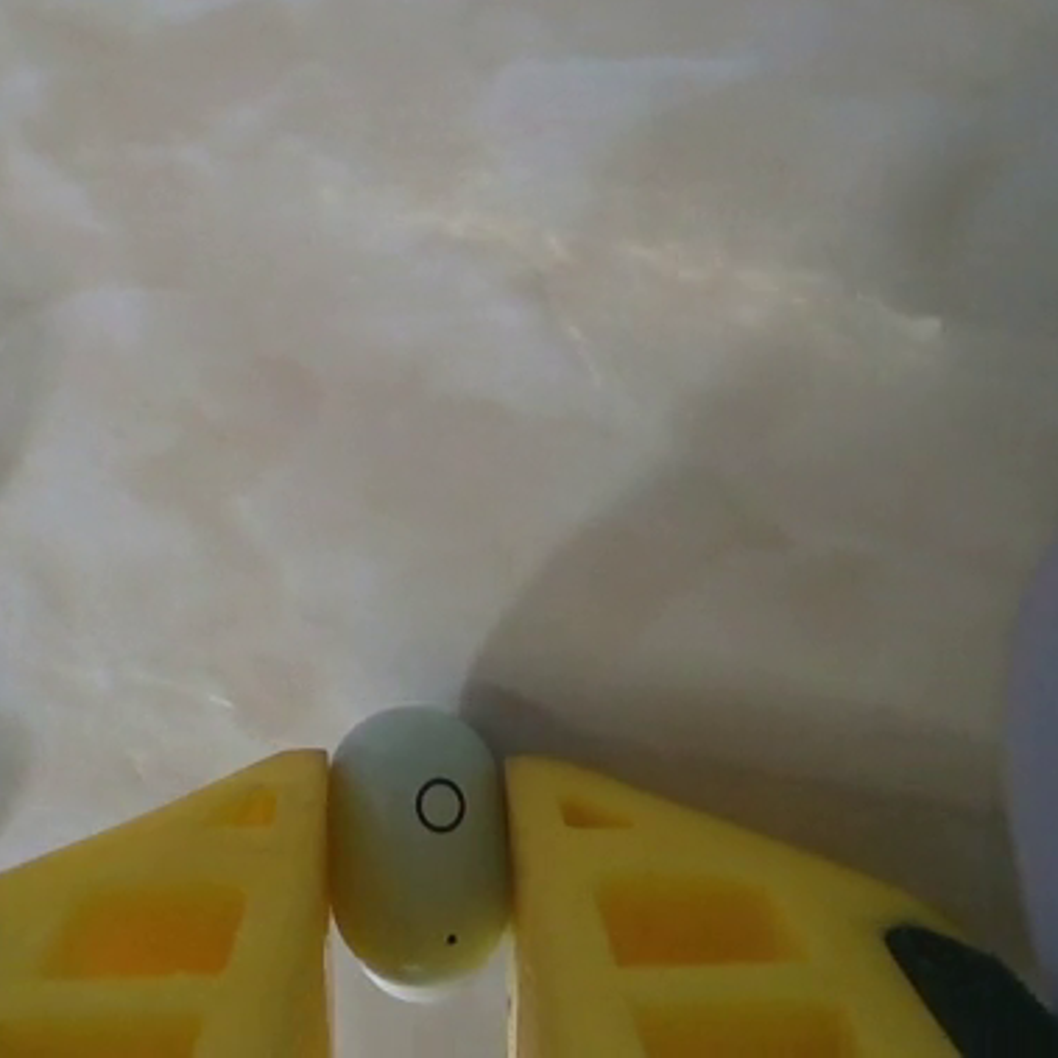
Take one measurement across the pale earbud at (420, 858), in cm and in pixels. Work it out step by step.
Real size ≈ 2.2 cm
Opposite edges: (415, 707), (425, 994)
Size in pixels = sqrt((425 - 415)^2 + (994 - 707)^2) = 287 px
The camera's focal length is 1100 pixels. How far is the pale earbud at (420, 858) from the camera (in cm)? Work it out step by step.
Depth = focal length * real size / size in pixels = 1100 * 2.2 / 287 = 8.4 cm
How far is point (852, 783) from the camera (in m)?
0.083
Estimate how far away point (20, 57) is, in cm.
11.7
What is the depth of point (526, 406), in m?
0.092
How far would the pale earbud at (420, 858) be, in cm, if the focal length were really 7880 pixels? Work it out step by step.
Depth = focal length * real size / size in pixels = 7880 * 2.2 / 287 = 60.4 cm
